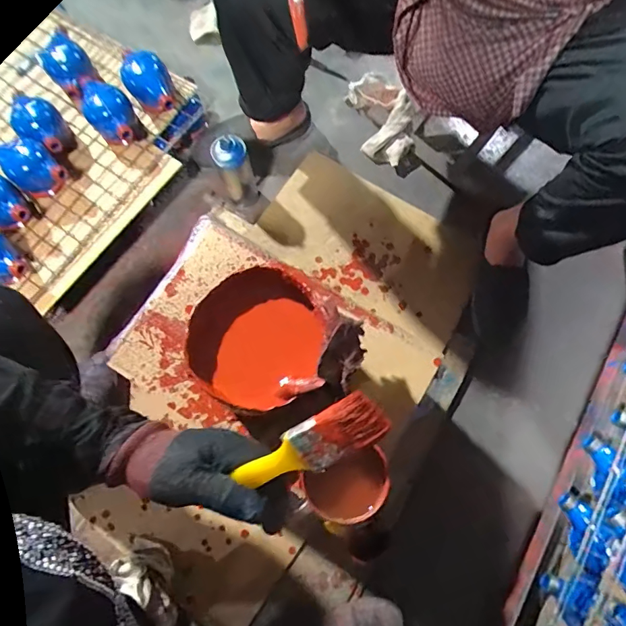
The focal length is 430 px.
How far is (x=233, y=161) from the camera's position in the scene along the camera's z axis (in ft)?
2.554

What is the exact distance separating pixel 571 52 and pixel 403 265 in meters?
0.424

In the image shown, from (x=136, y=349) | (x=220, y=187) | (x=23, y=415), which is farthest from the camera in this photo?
(x=220, y=187)

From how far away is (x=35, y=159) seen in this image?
0.763 m

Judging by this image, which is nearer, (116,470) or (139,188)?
(116,470)

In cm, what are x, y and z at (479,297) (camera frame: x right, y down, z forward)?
(32.8, -3.1, 85.5)

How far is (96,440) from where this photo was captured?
33.6 cm

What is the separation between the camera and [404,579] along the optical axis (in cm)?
88.1

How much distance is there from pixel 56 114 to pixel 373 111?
0.648m

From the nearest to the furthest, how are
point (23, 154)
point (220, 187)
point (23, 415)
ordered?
point (23, 415), point (23, 154), point (220, 187)

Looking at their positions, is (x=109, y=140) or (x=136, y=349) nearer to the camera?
(x=136, y=349)

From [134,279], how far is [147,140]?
277 mm

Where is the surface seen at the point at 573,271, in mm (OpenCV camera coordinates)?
(479, -76, 798)

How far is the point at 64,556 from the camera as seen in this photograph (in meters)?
0.234

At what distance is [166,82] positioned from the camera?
2.812 ft

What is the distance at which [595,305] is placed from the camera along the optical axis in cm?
80.7

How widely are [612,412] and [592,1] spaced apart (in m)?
0.565

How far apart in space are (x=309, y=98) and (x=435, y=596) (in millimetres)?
1151

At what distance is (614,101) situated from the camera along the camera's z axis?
46.9 cm

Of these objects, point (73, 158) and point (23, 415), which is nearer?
point (23, 415)

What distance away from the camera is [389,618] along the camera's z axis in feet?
2.172

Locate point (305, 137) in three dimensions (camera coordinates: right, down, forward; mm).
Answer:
(-16, -385, 956)

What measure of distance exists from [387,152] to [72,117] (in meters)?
0.643
